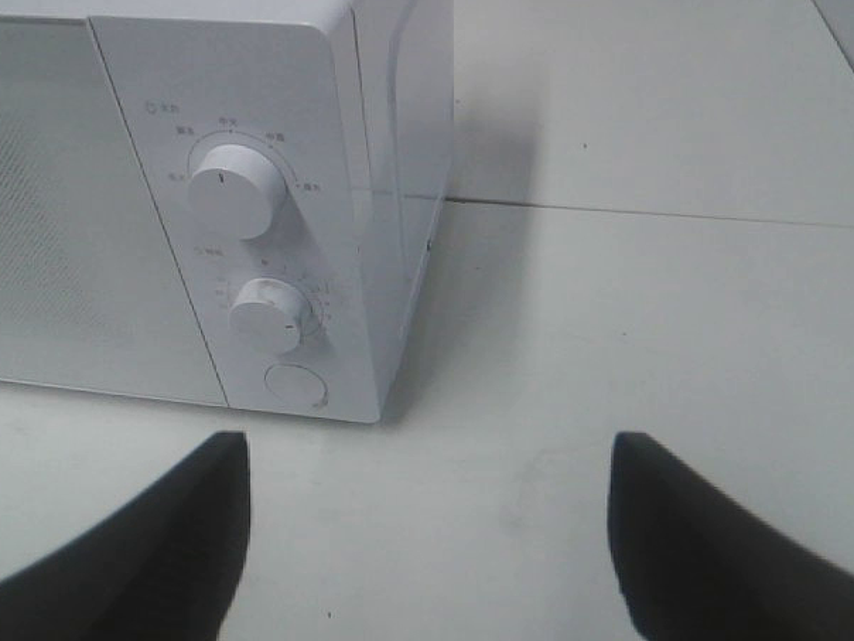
In the camera picture, the vertical way to aim at the microwave at (215,160) is up.
The fingertips would draw even with the round button at (238,190) after a forward move of 18 centimetres.
The side-to-side move that centers the gripper on the round button at (238,190) is 7 centimetres left.
To point straight at the round button at (238,190), the robot's hand shifts in its camera picture up.
Relative to my fingers, the microwave at (215,160) is on my left.
Relative to the end effector, the timer knob at (269,313) falls on the left.
